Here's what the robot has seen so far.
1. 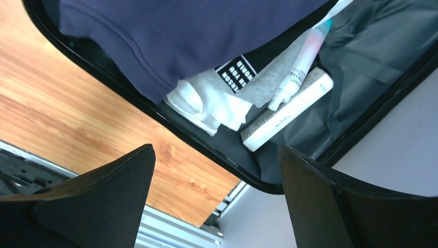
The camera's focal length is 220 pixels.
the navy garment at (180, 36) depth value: 20.7 centimeters.
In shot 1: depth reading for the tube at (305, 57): 31.4 centimeters.
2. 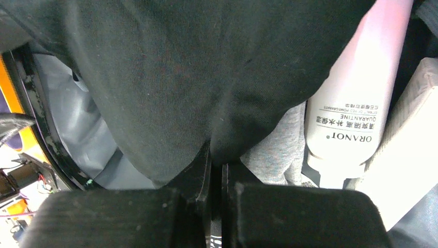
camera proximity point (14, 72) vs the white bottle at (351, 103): The white bottle at (351, 103).
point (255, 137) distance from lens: 11.6 centimeters.
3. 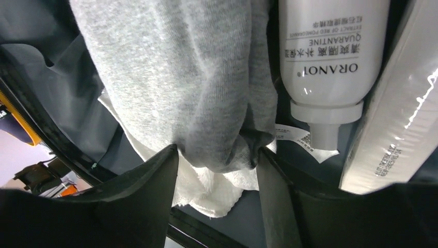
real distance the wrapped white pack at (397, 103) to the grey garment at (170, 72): 10.5 centimeters.
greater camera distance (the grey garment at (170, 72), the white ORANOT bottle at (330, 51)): The grey garment.
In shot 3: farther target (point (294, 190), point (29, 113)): Point (29, 113).
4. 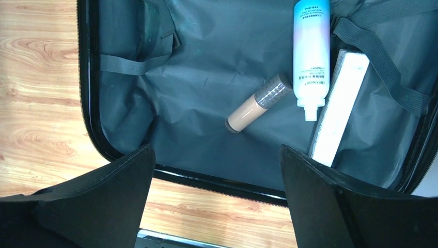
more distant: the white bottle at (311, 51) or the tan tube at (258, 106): The tan tube.
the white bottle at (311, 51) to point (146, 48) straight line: 25.7 centimeters.
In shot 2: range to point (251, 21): 11.6 centimeters.
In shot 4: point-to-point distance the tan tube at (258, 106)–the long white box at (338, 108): 10.3 centimeters.
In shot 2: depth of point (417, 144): 10.8 centimeters.
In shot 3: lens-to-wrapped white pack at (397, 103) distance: 8.8 centimeters.
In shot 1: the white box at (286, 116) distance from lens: 34.4 centimeters.
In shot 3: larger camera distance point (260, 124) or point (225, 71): Point (260, 124).
